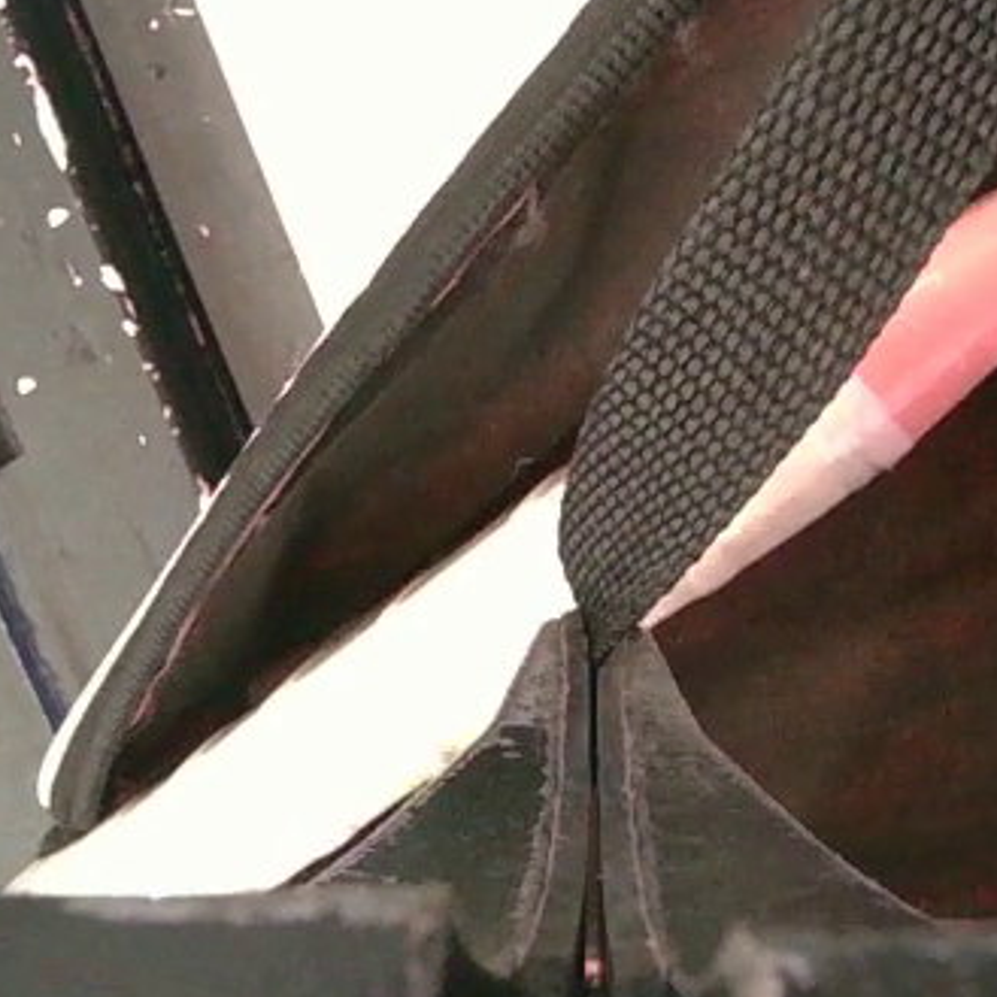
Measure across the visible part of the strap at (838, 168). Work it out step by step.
True size ≈ 1.9 cm
Edges: (759, 115), (938, 235)
Size in pixels = √((938 − 759)² + (235 − 115)²) = 216 px
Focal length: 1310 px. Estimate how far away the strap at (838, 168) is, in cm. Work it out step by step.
Distance from the camera = focal length × true size ÷ size in pixels = 1310 × 1.9 ÷ 216 = 11.5 cm
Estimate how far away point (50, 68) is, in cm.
27.8
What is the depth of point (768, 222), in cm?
11.7
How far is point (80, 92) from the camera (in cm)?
28.0
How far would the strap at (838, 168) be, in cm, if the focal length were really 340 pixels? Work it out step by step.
Distance from the camera = focal length × true size ÷ size in pixels = 340 × 1.9 ÷ 216 = 3.0 cm
